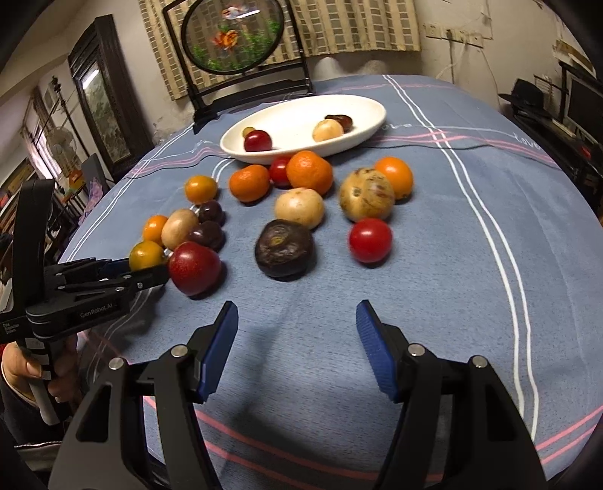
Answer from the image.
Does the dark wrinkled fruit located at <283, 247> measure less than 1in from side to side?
no
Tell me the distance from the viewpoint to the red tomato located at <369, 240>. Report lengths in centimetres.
14.3cm
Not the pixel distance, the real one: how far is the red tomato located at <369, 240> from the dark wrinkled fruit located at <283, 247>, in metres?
0.058m
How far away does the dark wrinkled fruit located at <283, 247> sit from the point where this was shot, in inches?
6.2in
